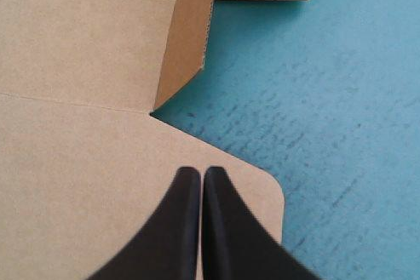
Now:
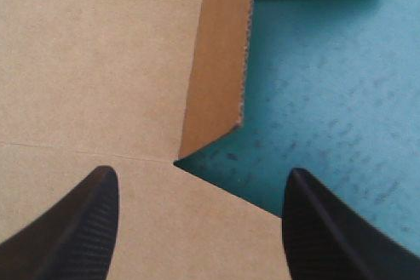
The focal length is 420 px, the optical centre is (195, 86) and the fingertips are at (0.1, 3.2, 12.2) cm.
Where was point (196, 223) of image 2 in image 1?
[163, 156]
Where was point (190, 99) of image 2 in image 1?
[164, 69]
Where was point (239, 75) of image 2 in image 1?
[202, 41]
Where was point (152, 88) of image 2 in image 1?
[134, 62]
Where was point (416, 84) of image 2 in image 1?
[319, 68]
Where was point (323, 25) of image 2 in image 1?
[261, 24]
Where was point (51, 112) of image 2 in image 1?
[55, 75]
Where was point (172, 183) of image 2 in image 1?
[147, 127]
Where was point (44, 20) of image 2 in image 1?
[50, 7]
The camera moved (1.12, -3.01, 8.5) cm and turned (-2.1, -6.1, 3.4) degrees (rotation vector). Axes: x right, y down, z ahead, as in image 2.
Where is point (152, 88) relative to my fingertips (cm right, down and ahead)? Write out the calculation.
In image 1: (134, 62)
Lens distortion: small
With the camera's turn undone = (134, 62) rotated by (2.1, 6.1, -3.4) degrees = (177, 49)
Disparity in y = 49 - 88 = -39 px
Pixels from centre = 49 - 86 = -37 px
Depth = (focal length * move down - pixels from centre * move ahead) / disparity = (420 * (-3.01) - (-37) * 8.5) / (-39) = (-1264.2 - (-314.5)) / (-39) = -949.7 / (-39) = 24.4 cm
Right of the camera = (x - centre x) * depth / focal length = (152 - 195) * 24.4 / 420 = -2.5 cm
Down from the camera = (y - centre y) * depth / focal length = (88 - 86) * 24.4 / 420 = 0.1 cm
Offset = (right, down, depth) - fingertips = (-2.5, 0.1, 24.4) - (0.1, 3.2, 12.2) = (-2.6, -3.1, 12.2) cm
Between the fingers? no
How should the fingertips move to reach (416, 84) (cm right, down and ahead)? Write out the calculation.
In image 1: (319, 68)
Lens distortion: small
With the camera's turn undone = (319, 68) rotated by (2.1, 6.1, -3.4) degrees = (368, 43)
Disparity in x = 368 - 416 = -48 px
Pixels from centre = 368 - 195 = 173 px
Depth = (focal length * move right - pixels from centre * move ahead) / disparity = (420 * 1.12 - 173 * 8.5) / (-48) = (470.4 - 1470.5) / (-48) = -1000.1 / (-48) = 20.8 cm
Right of the camera = (x - centre x) * depth / focal length = (416 - 195) * 20.8 / 420 = 10.9 cm
Down from the camera = (y - centre y) * depth / focal length = (84 - 86) * 20.8 / 420 = -0.1 cm
Offset = (right, down, depth) - fingertips = (10.9, -0.1, 20.8) - (0.1, 3.2, 12.2) = (10.8, -3.3, 8.6) cm
Between the fingers? no
